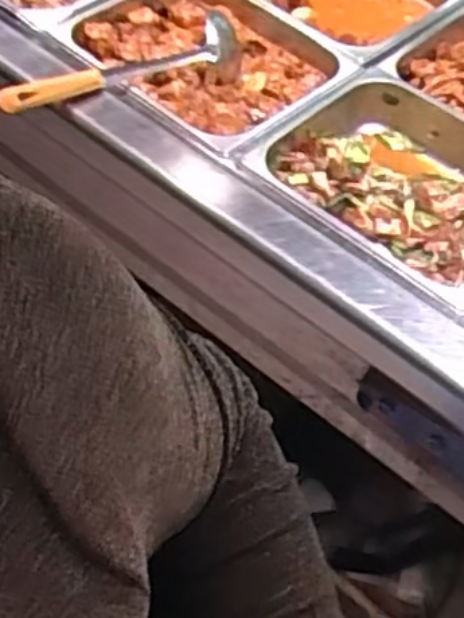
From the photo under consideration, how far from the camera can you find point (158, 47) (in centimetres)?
106.2

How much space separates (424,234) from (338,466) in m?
0.465

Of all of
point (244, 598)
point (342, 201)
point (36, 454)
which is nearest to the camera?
point (36, 454)

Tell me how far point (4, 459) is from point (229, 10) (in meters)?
0.992

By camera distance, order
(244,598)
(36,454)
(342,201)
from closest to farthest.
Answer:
(36,454) < (244,598) < (342,201)

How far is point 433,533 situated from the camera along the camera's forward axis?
117.2cm

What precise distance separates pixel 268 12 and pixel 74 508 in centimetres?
97.4

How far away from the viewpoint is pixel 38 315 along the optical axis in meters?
0.211

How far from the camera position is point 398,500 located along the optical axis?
122.3cm

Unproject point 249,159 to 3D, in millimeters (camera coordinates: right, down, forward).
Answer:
(21, -165, 932)

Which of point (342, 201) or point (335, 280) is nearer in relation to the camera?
point (335, 280)

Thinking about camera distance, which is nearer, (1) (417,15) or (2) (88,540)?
(2) (88,540)

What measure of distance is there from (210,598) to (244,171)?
609 mm

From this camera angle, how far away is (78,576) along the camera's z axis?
0.217m

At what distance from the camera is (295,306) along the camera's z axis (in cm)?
87.0

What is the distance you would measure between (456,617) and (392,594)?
98 millimetres

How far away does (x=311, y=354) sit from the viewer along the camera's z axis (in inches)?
36.39

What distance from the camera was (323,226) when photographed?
863 millimetres

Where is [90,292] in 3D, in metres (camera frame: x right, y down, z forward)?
(-0.039, -0.004, 0.236)

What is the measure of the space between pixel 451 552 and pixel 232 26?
0.779m

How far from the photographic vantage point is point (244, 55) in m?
1.099

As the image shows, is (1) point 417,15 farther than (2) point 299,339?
Yes

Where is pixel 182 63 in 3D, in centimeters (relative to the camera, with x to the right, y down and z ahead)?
(-5.8, -29.3, 102.4)
